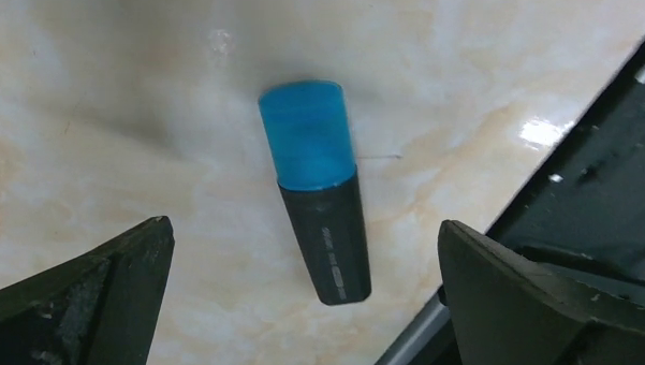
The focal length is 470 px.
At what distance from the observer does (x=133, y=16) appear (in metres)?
0.131

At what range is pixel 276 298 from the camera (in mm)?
219

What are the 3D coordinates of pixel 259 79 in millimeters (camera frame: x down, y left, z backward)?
(-33, 20, -146)

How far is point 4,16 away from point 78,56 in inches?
0.87

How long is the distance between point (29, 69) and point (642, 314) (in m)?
0.167

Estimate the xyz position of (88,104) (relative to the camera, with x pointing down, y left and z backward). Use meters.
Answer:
(-0.026, 0.077, -0.148)

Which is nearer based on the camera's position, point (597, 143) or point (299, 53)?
point (299, 53)

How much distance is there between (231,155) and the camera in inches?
6.47

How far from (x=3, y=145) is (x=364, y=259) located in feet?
0.456

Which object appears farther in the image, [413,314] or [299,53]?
[413,314]

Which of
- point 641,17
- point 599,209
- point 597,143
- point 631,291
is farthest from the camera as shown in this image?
point 631,291

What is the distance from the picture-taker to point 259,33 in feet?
0.447

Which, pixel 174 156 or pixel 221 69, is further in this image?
pixel 174 156

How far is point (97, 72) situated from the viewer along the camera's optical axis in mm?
141

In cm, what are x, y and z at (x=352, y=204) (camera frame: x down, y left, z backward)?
(0.8, -1.0, -16.3)

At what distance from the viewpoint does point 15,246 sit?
0.622ft

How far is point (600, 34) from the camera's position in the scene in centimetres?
14.1

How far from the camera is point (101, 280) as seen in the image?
0.322ft

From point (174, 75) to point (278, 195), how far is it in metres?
0.060

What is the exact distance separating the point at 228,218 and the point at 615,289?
17.1 centimetres

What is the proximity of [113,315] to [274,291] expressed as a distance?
116mm

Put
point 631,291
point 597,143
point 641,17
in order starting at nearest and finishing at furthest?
point 641,17
point 597,143
point 631,291

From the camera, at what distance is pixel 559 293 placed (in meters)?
0.090
